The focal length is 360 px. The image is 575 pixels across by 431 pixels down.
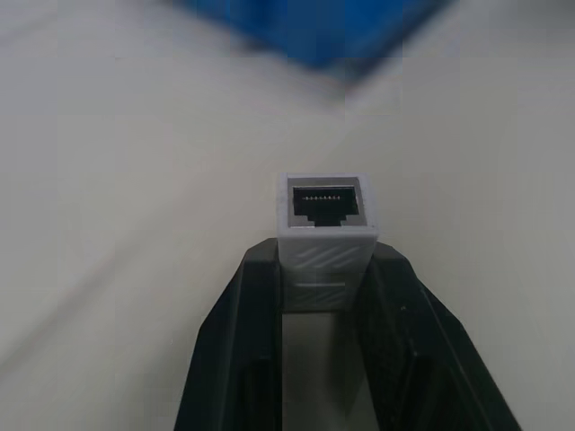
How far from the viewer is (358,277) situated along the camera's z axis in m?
0.081

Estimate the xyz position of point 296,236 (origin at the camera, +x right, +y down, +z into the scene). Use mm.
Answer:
(2, 4, 72)

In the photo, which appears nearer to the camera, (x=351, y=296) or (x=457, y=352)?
(x=457, y=352)

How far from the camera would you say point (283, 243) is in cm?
7.3

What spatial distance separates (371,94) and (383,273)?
9.9 cm

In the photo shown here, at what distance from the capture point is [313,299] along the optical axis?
0.087 metres

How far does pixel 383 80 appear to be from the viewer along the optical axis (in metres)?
0.154

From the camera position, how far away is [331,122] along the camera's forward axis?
14.0 centimetres

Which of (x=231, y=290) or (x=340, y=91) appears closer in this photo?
(x=231, y=290)

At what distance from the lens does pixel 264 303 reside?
6.7cm

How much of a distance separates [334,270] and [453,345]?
0.028 metres

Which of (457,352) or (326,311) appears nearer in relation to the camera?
(457,352)

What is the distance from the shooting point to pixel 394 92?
150 millimetres

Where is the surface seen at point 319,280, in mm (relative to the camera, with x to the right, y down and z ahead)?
(7, 15, 82)

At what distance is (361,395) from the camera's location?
0.082m

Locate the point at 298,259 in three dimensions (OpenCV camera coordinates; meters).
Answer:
(0.002, 0.009, 0.077)

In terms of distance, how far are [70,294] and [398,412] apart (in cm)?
8.9

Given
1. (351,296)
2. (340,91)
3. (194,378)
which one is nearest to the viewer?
(194,378)

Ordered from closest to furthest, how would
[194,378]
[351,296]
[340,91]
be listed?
[194,378] → [351,296] → [340,91]

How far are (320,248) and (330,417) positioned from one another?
40 mm

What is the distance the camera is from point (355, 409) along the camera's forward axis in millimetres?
81

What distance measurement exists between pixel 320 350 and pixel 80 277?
0.071 metres

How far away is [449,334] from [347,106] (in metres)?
0.106
